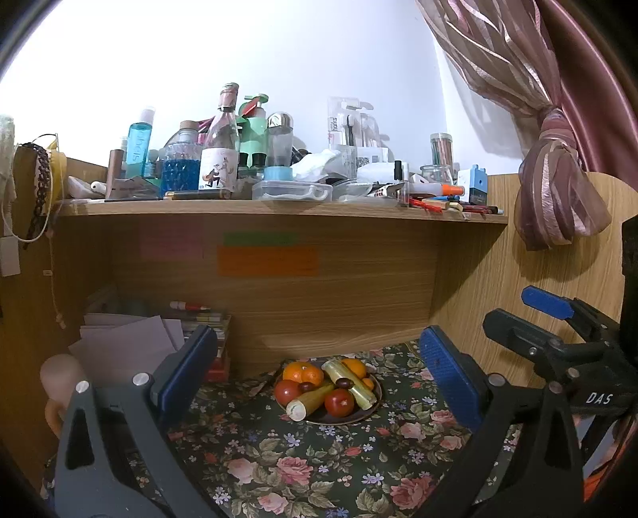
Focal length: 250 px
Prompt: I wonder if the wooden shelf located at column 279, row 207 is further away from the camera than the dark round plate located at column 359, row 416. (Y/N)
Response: N.

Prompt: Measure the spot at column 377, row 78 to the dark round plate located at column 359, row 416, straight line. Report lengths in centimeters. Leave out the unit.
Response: 72.3

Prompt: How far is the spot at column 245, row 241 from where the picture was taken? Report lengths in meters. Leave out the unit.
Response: 0.471

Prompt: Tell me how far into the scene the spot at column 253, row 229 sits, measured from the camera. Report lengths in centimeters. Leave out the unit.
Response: 47.0

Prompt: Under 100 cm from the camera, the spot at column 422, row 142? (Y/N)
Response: Y.

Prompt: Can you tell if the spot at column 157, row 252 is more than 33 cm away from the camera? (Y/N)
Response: Y.

